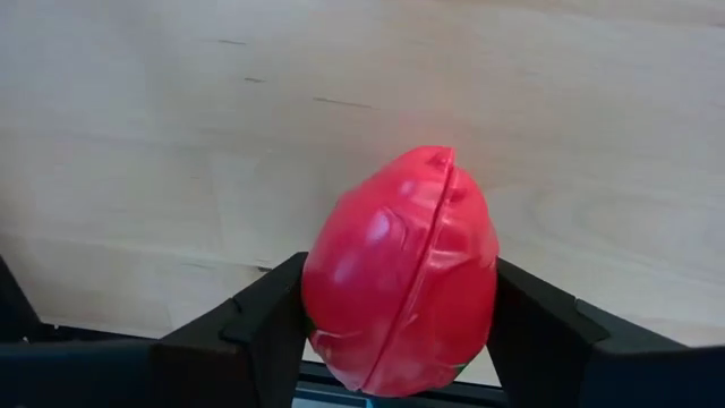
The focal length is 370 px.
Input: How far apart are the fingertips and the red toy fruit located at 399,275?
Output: 0.039 m
